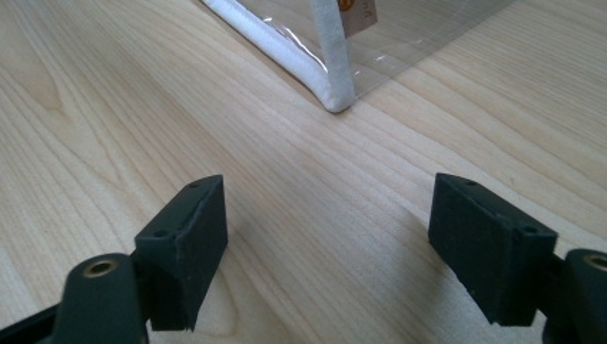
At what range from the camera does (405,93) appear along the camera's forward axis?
0.137 meters

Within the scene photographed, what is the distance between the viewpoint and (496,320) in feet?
0.204

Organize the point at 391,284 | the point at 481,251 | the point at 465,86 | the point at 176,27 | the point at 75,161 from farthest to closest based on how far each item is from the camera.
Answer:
the point at 176,27, the point at 465,86, the point at 75,161, the point at 391,284, the point at 481,251

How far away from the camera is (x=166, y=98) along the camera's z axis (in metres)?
0.135

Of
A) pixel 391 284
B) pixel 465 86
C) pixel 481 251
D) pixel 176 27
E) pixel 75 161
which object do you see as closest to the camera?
pixel 481 251

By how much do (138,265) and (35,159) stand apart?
0.313 ft

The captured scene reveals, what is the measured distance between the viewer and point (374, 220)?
107mm

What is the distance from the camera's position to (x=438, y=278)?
0.319 ft

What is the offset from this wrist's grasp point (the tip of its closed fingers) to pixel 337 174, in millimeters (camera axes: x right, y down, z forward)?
(4, -6, 4)

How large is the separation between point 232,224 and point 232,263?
0.013 metres

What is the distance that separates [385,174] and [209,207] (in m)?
0.068

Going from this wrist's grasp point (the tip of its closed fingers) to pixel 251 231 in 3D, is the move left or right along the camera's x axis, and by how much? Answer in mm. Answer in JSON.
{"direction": "left", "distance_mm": 26}

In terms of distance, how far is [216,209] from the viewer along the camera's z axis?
8.1 cm

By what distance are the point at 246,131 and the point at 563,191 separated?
12.1cm

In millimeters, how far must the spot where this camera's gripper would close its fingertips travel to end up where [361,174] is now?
15

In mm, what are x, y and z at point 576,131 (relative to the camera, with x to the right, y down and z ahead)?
(112, -17, 127)

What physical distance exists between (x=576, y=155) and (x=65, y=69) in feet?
0.732

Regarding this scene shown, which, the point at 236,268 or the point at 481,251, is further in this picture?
the point at 236,268

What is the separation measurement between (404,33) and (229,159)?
0.110 m

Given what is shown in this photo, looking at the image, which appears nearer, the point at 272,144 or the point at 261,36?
the point at 272,144

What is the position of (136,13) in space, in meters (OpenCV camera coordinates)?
(-0.089, -0.085, 0.166)

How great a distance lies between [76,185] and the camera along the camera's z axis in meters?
0.113

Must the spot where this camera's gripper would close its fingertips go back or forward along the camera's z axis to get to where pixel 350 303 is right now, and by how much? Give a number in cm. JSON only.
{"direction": "back", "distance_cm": 1.9}

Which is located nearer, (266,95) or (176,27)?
(266,95)

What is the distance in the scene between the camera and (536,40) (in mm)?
155

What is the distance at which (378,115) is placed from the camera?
0.429 ft

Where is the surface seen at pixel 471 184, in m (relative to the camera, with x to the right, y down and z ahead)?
(0.043, 0.003, 0.079)
